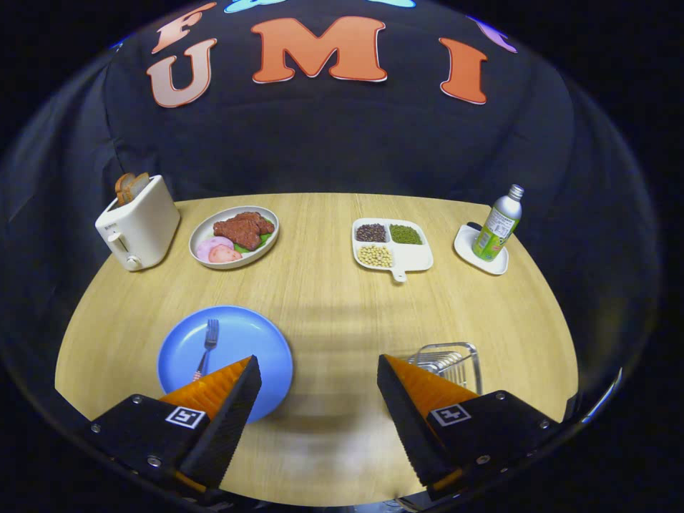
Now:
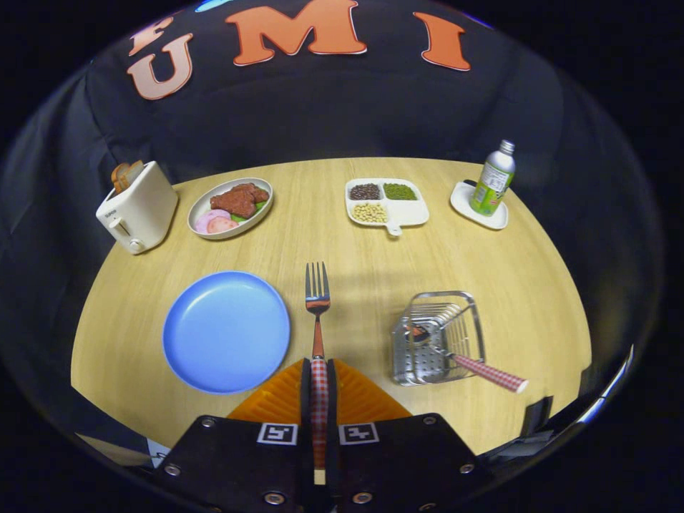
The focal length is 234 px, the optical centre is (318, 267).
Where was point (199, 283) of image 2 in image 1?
[199, 314]
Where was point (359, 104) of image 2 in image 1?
[373, 138]
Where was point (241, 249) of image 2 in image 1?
[243, 282]
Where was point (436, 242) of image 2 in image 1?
[438, 287]
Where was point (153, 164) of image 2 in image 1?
[158, 179]
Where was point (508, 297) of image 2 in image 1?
[503, 342]
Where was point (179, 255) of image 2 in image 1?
[177, 280]
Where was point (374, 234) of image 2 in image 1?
[379, 278]
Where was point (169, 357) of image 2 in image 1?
[163, 381]
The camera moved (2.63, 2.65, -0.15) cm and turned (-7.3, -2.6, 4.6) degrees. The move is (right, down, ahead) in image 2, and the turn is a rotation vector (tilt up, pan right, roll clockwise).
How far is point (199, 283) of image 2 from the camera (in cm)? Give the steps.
Match in image 1: (199, 314)
Lens distortion: too large to triangulate
Depth ≈ 33.9 cm
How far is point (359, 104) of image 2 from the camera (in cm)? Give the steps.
Match in image 1: (373, 138)
Lens distortion: too large to triangulate
Depth ≈ 48.6 cm
